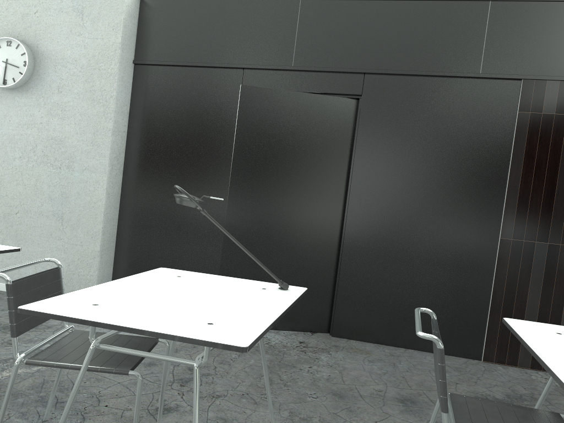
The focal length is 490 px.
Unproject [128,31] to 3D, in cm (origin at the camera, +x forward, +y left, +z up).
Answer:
(392, 124, 145)

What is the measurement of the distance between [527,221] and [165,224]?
271cm

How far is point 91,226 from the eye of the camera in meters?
3.89

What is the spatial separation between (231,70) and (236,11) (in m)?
0.46

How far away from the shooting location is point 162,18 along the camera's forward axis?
157 inches

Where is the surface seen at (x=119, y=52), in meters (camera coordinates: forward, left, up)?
(3.84, 1.28, 1.25)

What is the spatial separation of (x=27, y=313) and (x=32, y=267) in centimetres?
296

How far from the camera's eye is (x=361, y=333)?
366cm

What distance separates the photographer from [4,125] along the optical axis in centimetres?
406

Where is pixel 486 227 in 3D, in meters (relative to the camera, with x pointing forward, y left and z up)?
(3.42, -1.43, -0.11)

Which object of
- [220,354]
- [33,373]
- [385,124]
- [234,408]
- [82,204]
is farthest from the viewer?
[82,204]

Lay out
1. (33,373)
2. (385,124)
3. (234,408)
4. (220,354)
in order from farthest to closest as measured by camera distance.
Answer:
(385,124) → (220,354) → (33,373) → (234,408)

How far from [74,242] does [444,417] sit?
3.33m

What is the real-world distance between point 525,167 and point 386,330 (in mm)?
1505

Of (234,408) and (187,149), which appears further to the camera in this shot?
(187,149)

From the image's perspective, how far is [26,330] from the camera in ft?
5.62

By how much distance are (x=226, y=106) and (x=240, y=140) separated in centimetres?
43

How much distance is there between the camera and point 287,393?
2606mm

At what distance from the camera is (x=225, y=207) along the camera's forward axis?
3859 mm

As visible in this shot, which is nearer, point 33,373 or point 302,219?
point 33,373

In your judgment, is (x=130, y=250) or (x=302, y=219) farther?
(x=130, y=250)

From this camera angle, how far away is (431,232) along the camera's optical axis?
11.5ft

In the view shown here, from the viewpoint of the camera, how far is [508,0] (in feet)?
11.1
